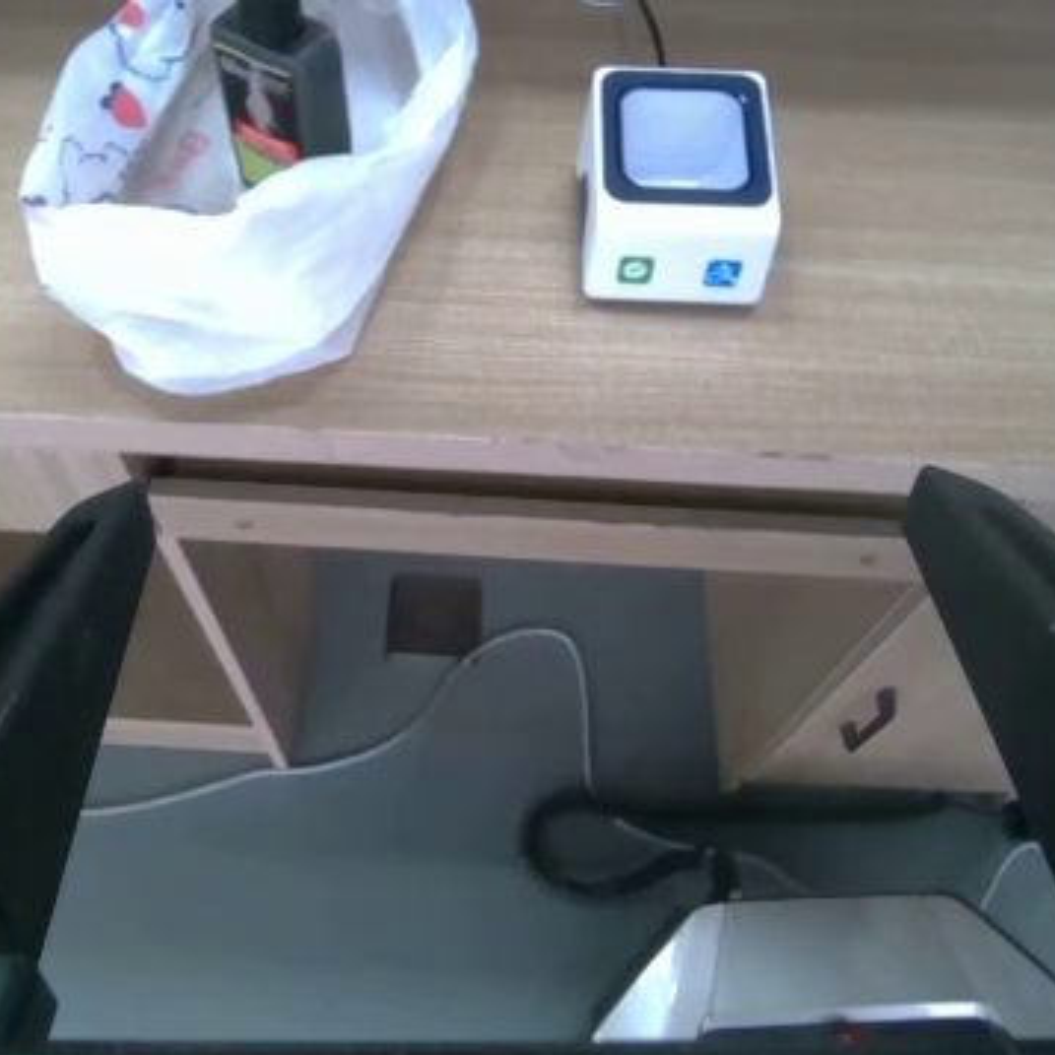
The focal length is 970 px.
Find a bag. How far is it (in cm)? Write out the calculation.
Position in the image: (220, 276)
Endpoints: (22, 197), (418, 197)
Span in the image = 418 - 22 = 396 px
Actual span ~ 19.3 cm
Depth = focal length * actual span / span in the image = 970 * 19.3 / 396 = 47.3 cm
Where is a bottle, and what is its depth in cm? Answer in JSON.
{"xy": [279, 54], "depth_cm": 47.1}
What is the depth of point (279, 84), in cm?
48.4
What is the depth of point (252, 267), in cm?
43.4
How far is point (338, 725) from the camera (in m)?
1.155
